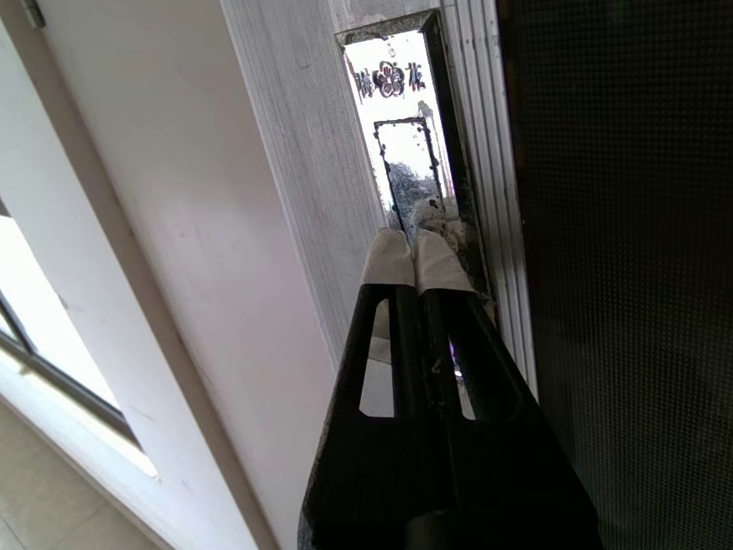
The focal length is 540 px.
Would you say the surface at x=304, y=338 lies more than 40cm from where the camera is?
Yes
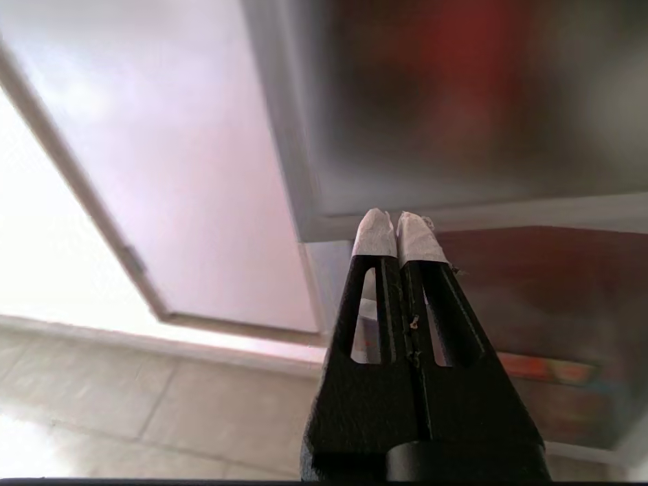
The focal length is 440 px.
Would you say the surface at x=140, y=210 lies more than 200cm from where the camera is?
No
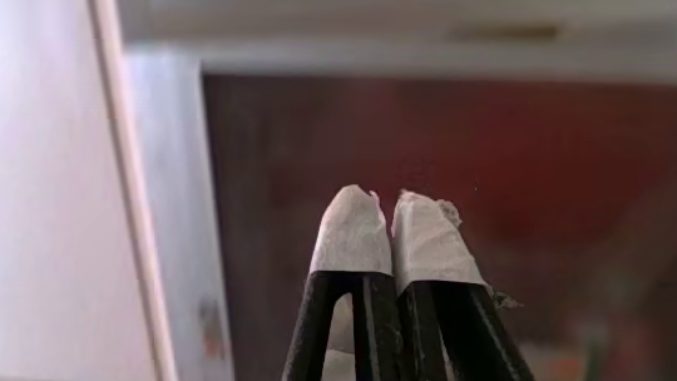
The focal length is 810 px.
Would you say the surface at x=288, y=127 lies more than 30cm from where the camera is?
Yes
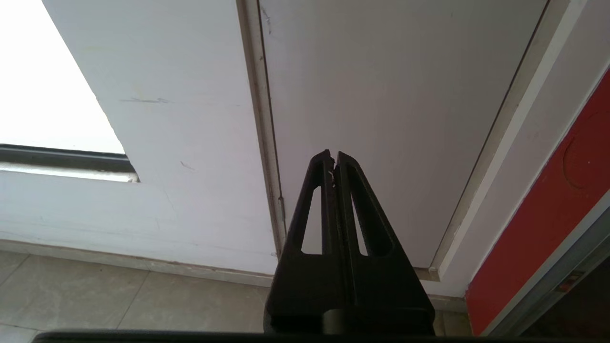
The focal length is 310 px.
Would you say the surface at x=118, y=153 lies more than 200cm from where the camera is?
No
